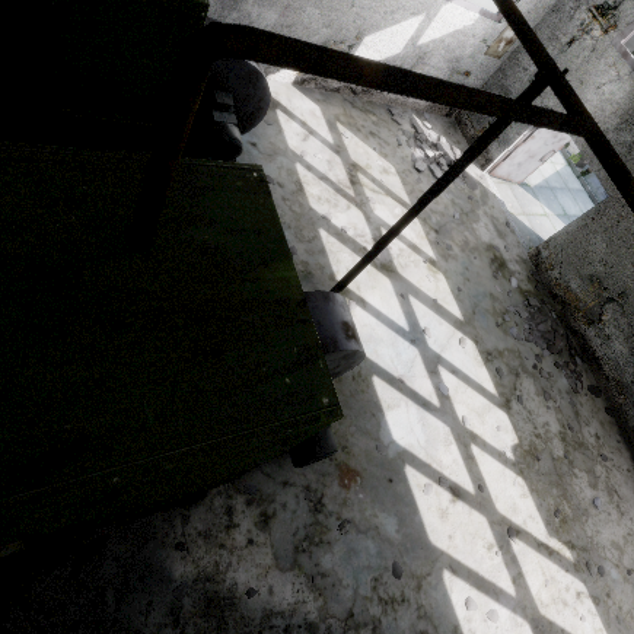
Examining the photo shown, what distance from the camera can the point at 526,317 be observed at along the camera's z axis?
9.18 metres

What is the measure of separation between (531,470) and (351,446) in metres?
3.32

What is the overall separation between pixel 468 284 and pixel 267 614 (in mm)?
6210

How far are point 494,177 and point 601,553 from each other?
8.39 m

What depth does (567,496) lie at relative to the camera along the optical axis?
7.62 metres

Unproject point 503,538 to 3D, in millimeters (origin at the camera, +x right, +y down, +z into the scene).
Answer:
(2695, 3129, 6758)

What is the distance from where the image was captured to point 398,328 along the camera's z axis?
7.59 meters

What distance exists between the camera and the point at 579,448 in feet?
27.0

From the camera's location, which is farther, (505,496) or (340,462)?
(505,496)

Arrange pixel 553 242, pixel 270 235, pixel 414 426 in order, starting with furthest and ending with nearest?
pixel 553 242 > pixel 414 426 > pixel 270 235

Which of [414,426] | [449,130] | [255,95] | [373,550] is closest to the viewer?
[373,550]

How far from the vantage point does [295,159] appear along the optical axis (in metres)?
8.24

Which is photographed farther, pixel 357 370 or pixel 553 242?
pixel 553 242

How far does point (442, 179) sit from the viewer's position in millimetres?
4434

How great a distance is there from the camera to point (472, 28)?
892cm

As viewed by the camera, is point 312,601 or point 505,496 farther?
point 505,496

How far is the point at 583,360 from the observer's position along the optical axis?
942 centimetres

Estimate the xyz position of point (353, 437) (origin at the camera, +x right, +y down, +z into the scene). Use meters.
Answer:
(0.52, 1.58, 6.42)

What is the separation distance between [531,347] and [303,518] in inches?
221

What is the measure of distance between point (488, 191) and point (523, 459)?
6298 mm

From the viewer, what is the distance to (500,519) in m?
6.87

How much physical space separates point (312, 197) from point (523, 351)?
496 centimetres

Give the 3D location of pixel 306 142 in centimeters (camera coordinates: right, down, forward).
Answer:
(-17, -333, 857)
